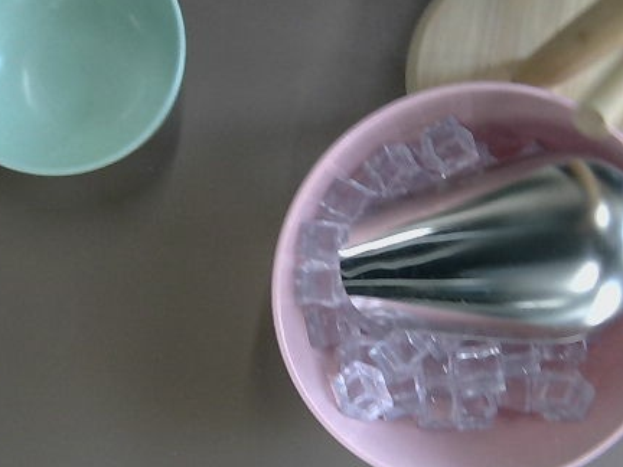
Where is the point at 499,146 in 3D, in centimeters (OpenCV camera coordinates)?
(9.4, -4.3, 32.9)

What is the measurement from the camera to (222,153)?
1.331 feet

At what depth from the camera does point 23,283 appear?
40.5 centimetres

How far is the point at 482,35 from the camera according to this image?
1.302 ft

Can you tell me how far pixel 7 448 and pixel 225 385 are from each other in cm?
13.5

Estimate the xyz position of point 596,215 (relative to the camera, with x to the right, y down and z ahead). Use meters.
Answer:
(0.121, -0.008, 0.277)

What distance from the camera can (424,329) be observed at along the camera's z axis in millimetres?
335

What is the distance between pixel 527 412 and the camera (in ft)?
1.137

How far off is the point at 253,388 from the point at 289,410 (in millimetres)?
26

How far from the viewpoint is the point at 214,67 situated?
0.406 metres

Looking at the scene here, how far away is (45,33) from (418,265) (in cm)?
24.9

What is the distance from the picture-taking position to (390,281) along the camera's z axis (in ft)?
1.033

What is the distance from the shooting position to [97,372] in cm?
40.4

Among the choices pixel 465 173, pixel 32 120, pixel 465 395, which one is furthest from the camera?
pixel 32 120

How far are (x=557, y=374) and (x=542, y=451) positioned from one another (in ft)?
0.136

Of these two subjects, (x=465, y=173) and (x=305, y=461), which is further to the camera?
(x=305, y=461)

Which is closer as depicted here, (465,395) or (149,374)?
(465,395)

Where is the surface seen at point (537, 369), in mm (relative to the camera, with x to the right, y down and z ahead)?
(120, 73, 347)

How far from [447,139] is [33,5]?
23.9 centimetres

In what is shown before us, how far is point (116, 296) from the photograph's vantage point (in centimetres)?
40.4

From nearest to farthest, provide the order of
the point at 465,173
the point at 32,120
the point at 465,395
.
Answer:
1. the point at 465,173
2. the point at 465,395
3. the point at 32,120

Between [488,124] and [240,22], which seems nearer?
[488,124]

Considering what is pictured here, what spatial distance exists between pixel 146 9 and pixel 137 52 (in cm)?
2.7
